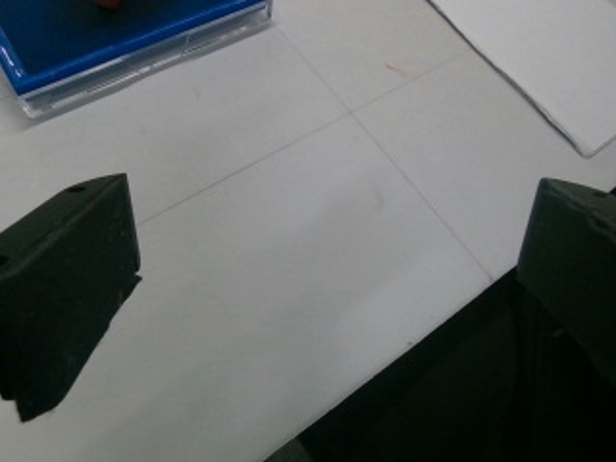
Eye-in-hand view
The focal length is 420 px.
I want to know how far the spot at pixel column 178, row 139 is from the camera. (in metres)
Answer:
The spot at pixel column 178, row 139 sits about 0.197 metres away.
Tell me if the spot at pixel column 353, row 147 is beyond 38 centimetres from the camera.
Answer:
Nope.
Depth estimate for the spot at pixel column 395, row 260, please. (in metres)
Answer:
I'd estimate 0.186 metres.
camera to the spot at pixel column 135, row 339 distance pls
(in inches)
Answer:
Maybe 6.3 inches.
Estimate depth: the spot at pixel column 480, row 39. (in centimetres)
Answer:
That's 24.6 centimetres.
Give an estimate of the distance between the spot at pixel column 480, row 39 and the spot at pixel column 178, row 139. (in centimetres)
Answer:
Around 18.3 centimetres, point to point.
